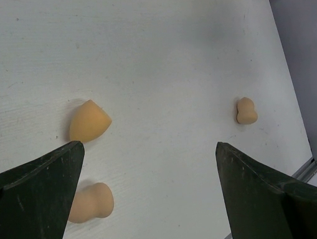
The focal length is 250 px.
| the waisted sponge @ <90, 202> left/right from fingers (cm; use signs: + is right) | -6.6 |
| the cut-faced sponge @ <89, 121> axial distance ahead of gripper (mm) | 87 |
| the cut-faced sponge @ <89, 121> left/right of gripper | left |
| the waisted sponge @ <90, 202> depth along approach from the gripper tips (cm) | 1.4 |
